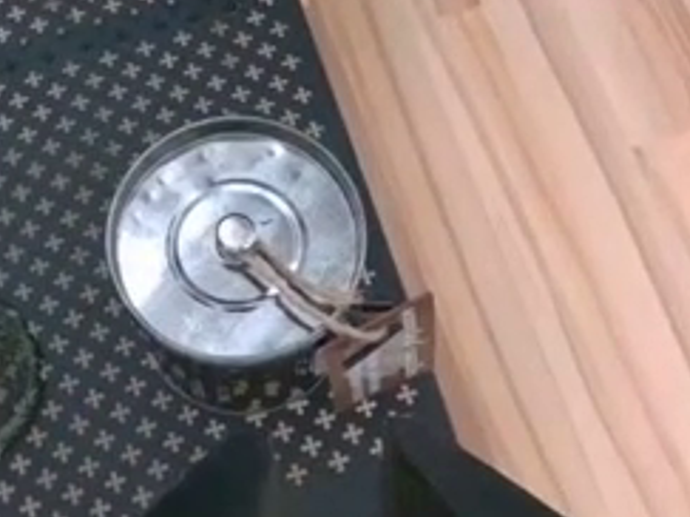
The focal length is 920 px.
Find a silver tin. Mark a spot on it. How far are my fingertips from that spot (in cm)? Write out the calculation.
Where the fingertips would meet: pixel (332, 458), depth ~ 10.9 cm
Silver tin: pixel (237, 177), depth ~ 27.5 cm
Ahead = object depth - fingertip depth = 27.5 - 10.9 = 16.6 cm
Right of the fingertips ~ -1.2 cm
Down from the fingertips ~ -5.6 cm
Straight-line distance = sqrt(ahead**2 + right**2 + down**2) = sqrt(16.6**2 + (-1.2)**2 + (-5.6)**2) = 17.6 cm
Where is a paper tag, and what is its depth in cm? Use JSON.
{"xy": [370, 367], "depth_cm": 27.4}
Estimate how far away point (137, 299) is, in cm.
26.4
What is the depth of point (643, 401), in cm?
47.7
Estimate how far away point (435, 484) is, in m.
0.086
